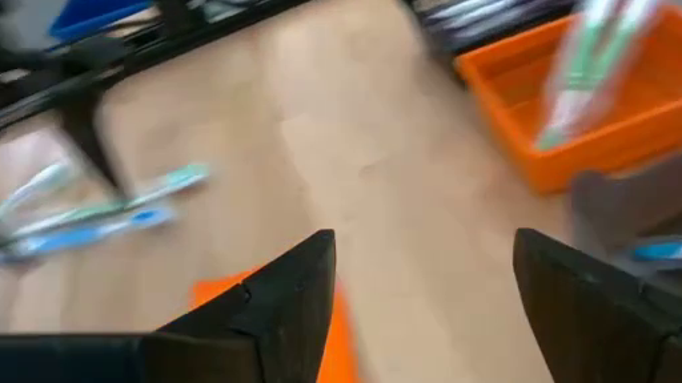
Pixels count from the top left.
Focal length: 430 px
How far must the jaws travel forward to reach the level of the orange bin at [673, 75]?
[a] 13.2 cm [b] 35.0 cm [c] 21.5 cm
[c] 21.5 cm
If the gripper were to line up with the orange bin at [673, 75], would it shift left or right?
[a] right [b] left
[a] right
